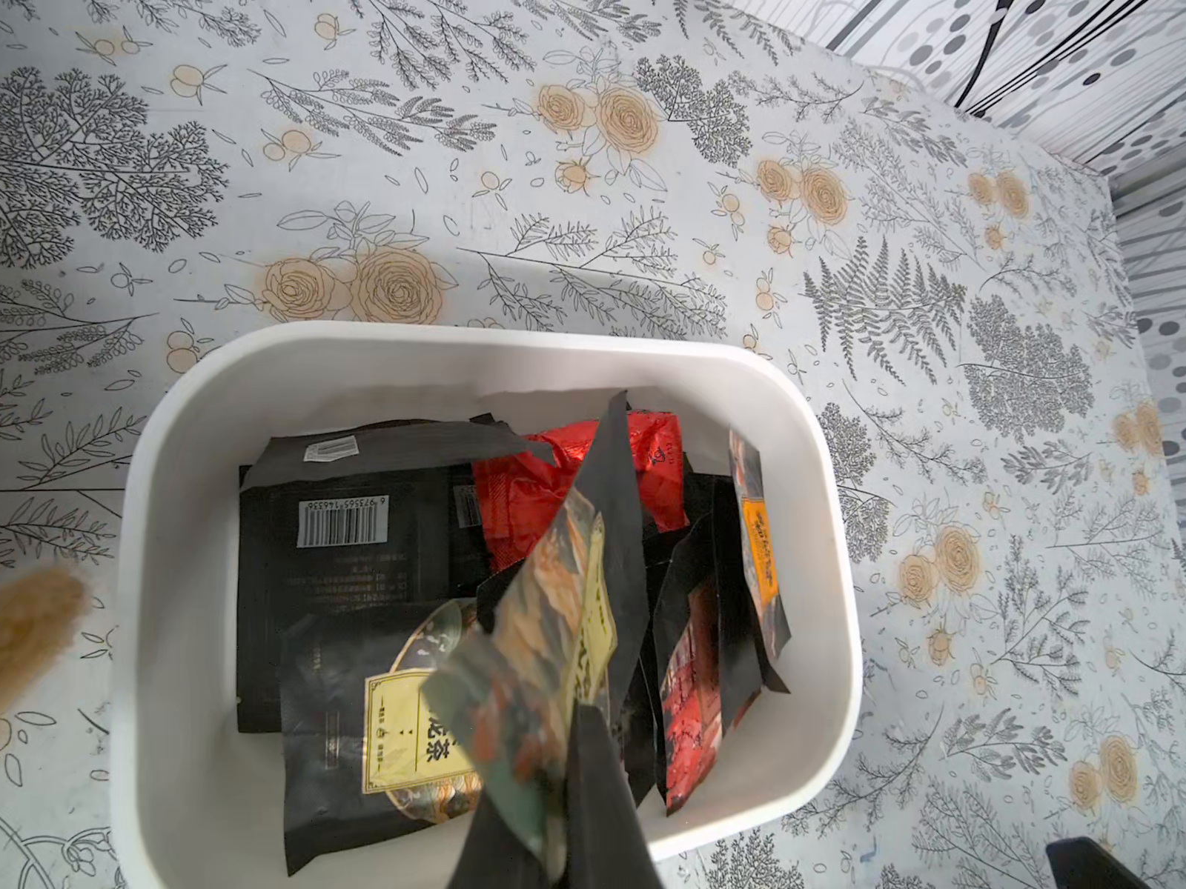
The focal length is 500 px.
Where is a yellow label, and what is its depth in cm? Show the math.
Pixel: (414, 754)
Endpoints: (395, 671), (419, 784)
Size in the image = sqrt((419 - 395)^2 + (784 - 671)^2) = 116 px
Physical size ≈ 3.7 cm
Depth = focal length * physical size / size in the image = 500 * 3.7 / 116 = 15.9 cm
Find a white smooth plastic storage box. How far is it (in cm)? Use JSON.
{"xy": [316, 375], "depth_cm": 16.5}
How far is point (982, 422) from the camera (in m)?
0.347
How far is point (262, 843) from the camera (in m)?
0.154
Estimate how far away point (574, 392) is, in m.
0.209
